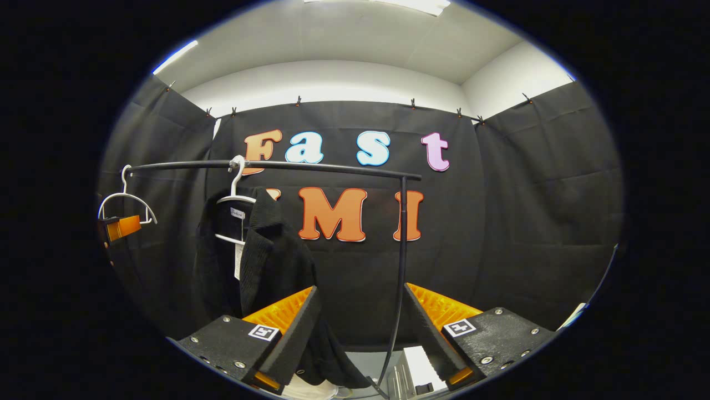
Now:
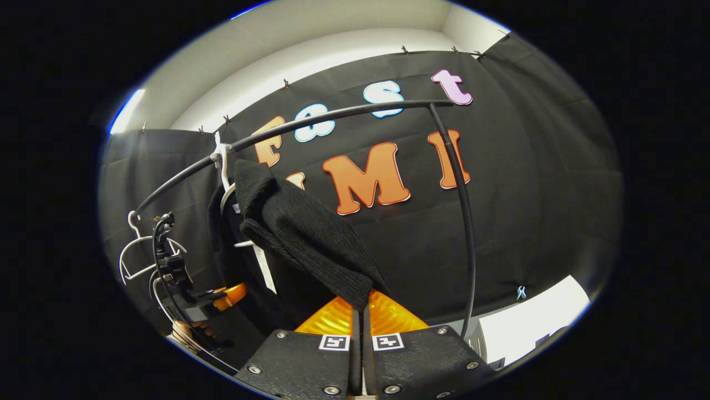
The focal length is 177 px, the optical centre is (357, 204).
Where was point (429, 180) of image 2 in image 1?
[385, 230]
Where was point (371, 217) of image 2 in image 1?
[326, 247]
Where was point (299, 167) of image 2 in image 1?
[278, 184]
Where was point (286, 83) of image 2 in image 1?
[299, 100]
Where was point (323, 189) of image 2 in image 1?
[292, 211]
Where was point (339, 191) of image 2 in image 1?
[306, 218]
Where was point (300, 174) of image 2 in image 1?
[277, 191]
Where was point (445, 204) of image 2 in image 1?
[392, 252]
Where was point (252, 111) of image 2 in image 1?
[258, 114]
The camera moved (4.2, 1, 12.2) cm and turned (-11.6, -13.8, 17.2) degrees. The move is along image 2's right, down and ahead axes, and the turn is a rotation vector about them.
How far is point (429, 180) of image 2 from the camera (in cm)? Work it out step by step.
Same point in image 1: (385, 230)
Lens distortion: small
With the camera's turn undone = (385, 230) rotated by (11.6, 13.8, -17.2) degrees = (432, 178)
Parallax in x = 432 − 429 = 3 px, too small to triangulate
Depth ≈ 83.0 cm
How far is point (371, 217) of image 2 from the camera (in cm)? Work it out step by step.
Same point in image 1: (326, 247)
Lens distortion: too large to triangulate
Depth ≈ 90.9 cm
